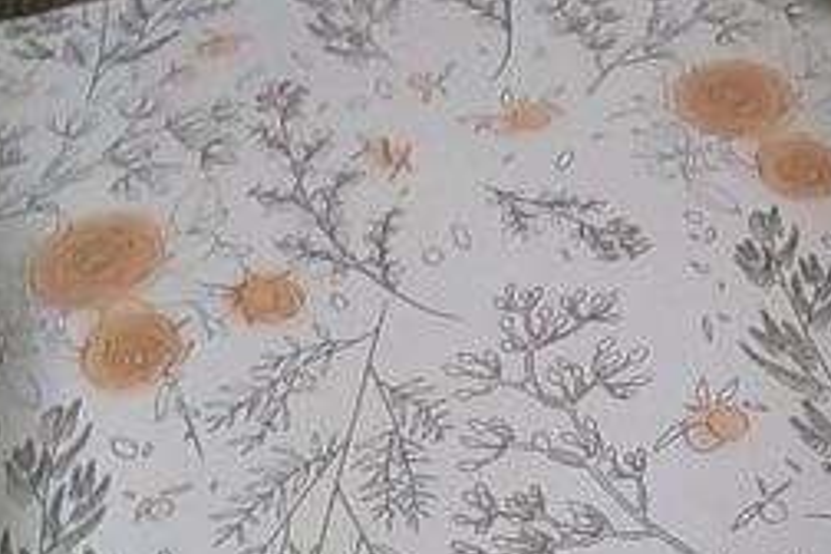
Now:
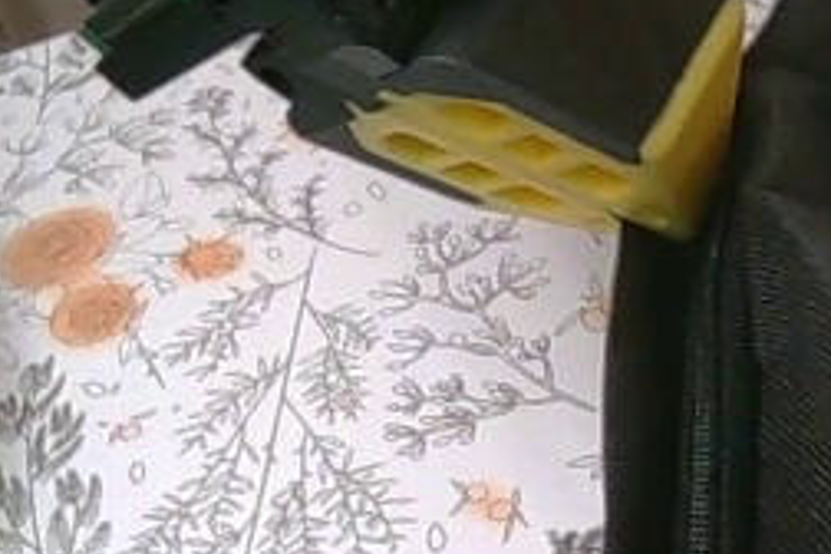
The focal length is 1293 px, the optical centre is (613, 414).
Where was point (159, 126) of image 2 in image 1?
[223, 123]
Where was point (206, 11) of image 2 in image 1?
moved
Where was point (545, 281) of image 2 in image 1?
[645, 380]
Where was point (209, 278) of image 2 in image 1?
[264, 323]
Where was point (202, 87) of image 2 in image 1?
[275, 79]
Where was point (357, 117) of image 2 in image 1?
moved
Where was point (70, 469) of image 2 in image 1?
[88, 548]
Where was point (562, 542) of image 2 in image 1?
out of view
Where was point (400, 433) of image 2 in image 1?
out of view
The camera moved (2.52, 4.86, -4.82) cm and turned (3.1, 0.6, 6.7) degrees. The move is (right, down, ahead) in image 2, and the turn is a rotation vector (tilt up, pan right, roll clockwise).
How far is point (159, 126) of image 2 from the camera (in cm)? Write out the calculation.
Same point in image 1: (223, 123)
Lens distortion: small
With the camera's turn undone = (223, 123) rotated by (-3.1, -0.6, -6.7) degrees = (185, 242)
Parallax in y = 242 - 126 = 116 px
Pixels from centre = 242 - 414 = -172 px
Depth = (focal length * move down - pixels from centre * move ahead) / parallax = (1293 * 4.86 - (-172) * (-4.82)) / 116 = (6283.98 - 829.04) / 116 = 5454.94 / 116 = 47.0 cm
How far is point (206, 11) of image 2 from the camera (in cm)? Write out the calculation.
Same point in image 1: it moved, so can't triangulate
Depth by eye ~ 17.5 cm
